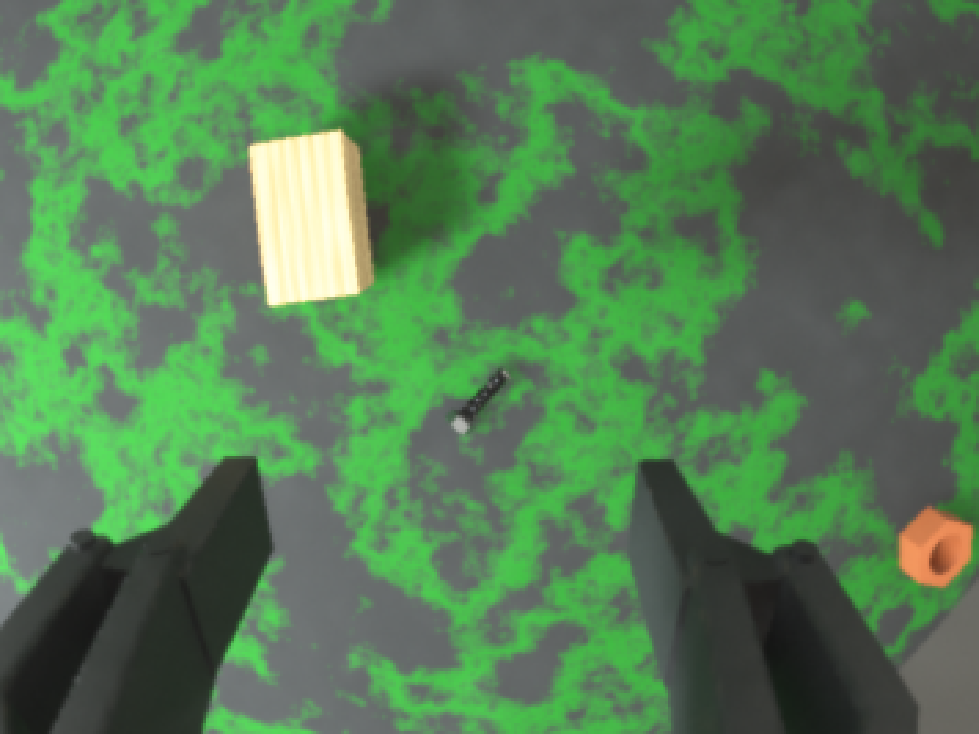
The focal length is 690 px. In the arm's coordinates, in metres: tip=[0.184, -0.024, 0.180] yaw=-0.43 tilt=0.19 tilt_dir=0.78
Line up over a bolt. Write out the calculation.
Bolt: pixel (477, 402)
Where the gripper would land: (446, 383)
Error right in the image ≈ 0.011 m
Error up in the image ≈ -0.005 m
Image right, in the arm's axes = (cos(yaw), sin(yaw)) = (cos(-0.43), sin(-0.43)) = (0.909, -0.417)
Image up, in the arm's axes = (-sin(yaw), cos(yaw)) = (0.417, 0.909)
Move = error right · image right + error up · image up = 0.011 · (0.909, -0.417) + (-0.005) · (0.417, 0.909) = (0.008, -0.009) m
Goal = tip + move = (0.184, -0.024) + (0.008, -0.009) = (0.192, -0.033) m
Distance to move = √(0.008² + (-0.009)²) = 0.012 m
Already lined up (within 0.02 m)? 0.012 < 0.02, so yes
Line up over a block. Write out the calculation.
Block: pixel (312, 218)
Where the gripper would land: (446, 383)
Error right in the image ≈ -0.039 m
Error up in the image ≈ 0.059 m
Image right, in the arm's axes = (cos(yaw), sin(yaw)) = (cos(-0.43), sin(-0.43)) = (0.909, -0.417)
Image up, in the arm's axes = (-sin(yaw), cos(yaw)) = (0.417, 0.909)
Move = error right · image right + error up · image up = -0.039 · (0.909, -0.417) + 0.059 · (0.417, 0.909) = (-0.011, 0.070) m
Goal = tip + move = (0.184, -0.024) + (-0.011, 0.070) = (0.173, 0.046) m
Distance to move = √((-0.011)² + 0.070²) = 0.071 m
Already lined up (within 0.02 m)? 0.071 ≥ 0.02, so no
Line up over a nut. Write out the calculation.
Nut: pixel (947, 551)
Where the gripper would land: (446, 383)
Error right in the image ≈ 0.235 m
Error up in the image ≈ -0.085 m
Image right, in the arm's axes = (cos(yaw), sin(yaw)) = (cos(-0.43), sin(-0.43)) = (0.909, -0.417)
Image up, in the arm's axes = (-sin(yaw), cos(yaw)) = (0.417, 0.909)
Move = error right · image right + error up · image up = 0.235 · (0.909, -0.417) + (-0.085) · (0.417, 0.909) = (0.178, -0.175) m
Goal = tip + move = (0.184, -0.024) + (0.178, -0.175) = (0.362, -0.199) m
Distance to move = √(0.178² + (-0.175)²) = 0.250 m
Already lined up (within 0.02 m)? 0.250 ≥ 0.02, so no
